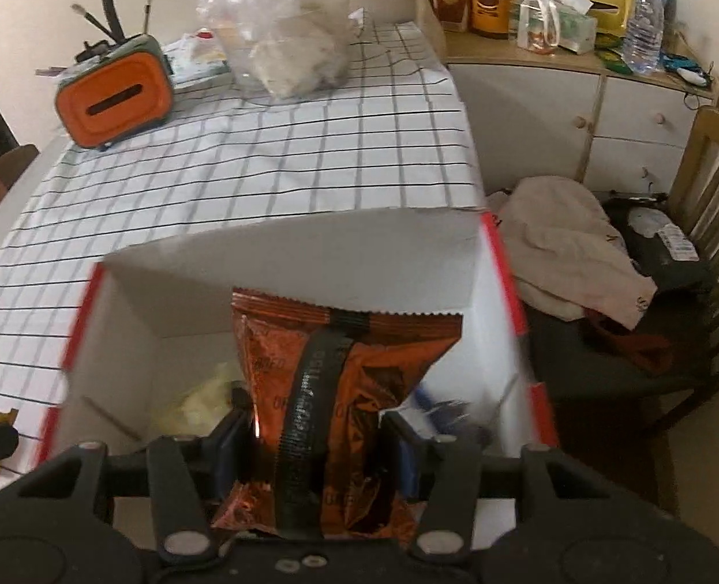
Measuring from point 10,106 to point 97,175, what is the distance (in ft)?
2.80

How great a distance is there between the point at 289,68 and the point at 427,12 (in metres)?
0.30

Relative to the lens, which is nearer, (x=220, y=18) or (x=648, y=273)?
(x=220, y=18)

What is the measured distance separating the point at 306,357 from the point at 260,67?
583mm

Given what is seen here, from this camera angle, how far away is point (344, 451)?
4.01 inches

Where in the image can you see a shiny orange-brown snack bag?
[337,382]

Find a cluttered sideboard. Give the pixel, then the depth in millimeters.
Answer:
[584, 48], 619 millimeters

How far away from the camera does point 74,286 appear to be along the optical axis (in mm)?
415

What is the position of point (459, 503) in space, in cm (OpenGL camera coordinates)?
(1.8, -3.7, -6.8)

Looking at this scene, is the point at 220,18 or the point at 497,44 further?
the point at 497,44

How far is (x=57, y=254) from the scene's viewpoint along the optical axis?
45.6cm

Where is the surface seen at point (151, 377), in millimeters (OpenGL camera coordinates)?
(-175, -71, -329)

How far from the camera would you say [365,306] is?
0.33 m

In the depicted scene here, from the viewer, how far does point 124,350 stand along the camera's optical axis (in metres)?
0.29

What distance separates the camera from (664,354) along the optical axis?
59.1cm

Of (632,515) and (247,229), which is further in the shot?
(247,229)

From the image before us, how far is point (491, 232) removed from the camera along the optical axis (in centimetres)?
25.3

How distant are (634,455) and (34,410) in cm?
112.0

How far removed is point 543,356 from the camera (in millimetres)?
628

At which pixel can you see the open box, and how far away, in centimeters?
[301, 256], 29.2 centimeters
